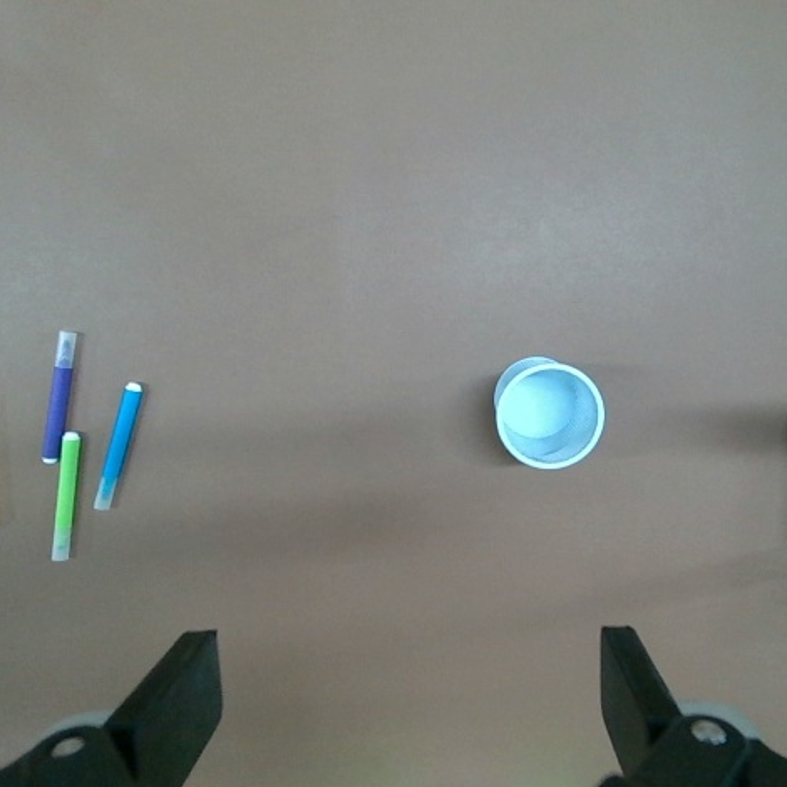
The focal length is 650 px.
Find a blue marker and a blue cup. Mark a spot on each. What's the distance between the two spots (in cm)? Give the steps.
Blue marker: pixel (118, 442), depth ≈ 62.9 cm
Blue cup: pixel (551, 414), depth ≈ 62.8 cm
Offset across the image ≈ 42.3 cm
Depth offset = 62.9 - 62.8 = 0.1 cm
Distance = √(offset across the image² + depth offset²) = √(42.3² + 0.1²) = 42.3 cm
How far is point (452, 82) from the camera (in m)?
0.597
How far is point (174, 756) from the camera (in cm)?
12.5
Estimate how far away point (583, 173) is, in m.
0.607
